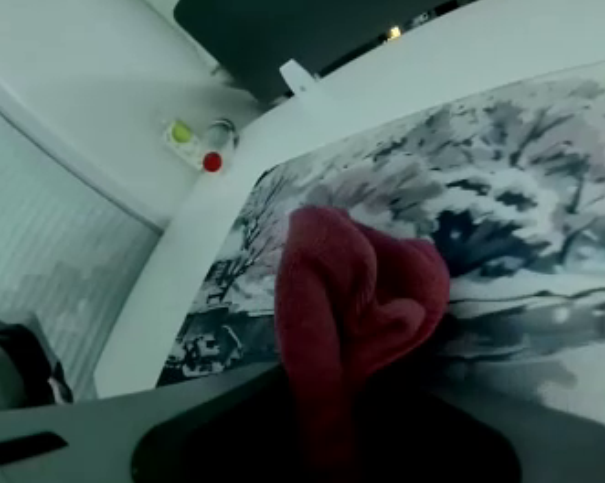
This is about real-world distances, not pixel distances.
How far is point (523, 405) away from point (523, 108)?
0.153m

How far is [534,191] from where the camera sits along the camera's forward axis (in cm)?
9.9

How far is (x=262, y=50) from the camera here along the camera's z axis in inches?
15.13

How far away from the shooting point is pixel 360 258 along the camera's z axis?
9.5 cm

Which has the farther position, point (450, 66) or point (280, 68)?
point (280, 68)

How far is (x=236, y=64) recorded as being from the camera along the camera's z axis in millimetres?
426

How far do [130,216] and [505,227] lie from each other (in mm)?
665

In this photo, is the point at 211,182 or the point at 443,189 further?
the point at 211,182

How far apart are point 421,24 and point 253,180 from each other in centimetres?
30.8

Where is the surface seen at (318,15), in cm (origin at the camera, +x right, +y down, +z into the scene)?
(1.6, -30.5, 30.7)

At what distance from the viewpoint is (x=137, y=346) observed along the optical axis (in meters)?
0.341

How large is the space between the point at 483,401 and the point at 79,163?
27.60 inches

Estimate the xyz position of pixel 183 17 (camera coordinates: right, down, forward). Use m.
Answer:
(-0.206, -0.364, 0.363)

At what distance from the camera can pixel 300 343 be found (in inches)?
3.60

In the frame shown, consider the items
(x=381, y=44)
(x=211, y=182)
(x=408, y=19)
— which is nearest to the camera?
(x=408, y=19)

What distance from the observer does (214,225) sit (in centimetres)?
35.9

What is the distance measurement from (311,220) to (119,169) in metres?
0.612

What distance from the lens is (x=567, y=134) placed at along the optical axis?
0.313 ft

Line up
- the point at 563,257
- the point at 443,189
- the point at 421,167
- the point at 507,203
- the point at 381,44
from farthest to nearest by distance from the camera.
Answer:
the point at 381,44 > the point at 421,167 > the point at 443,189 > the point at 507,203 > the point at 563,257

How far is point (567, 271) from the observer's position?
0.251 ft

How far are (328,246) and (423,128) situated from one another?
0.136 m

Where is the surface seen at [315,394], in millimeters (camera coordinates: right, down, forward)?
(4, 51, 86)

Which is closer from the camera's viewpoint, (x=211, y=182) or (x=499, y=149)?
(x=499, y=149)
